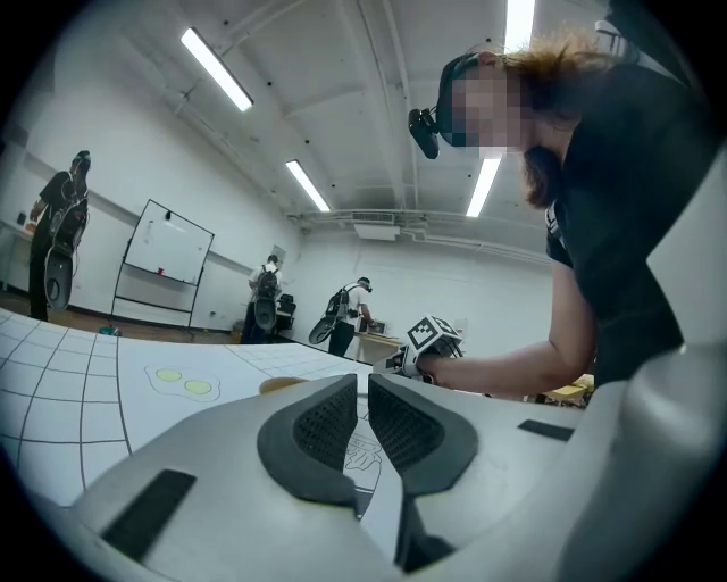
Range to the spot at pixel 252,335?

about 2.3 m

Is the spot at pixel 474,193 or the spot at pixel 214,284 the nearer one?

the spot at pixel 474,193

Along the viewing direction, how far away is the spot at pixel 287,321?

about 3.8 m

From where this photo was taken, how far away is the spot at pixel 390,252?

about 4.0 m

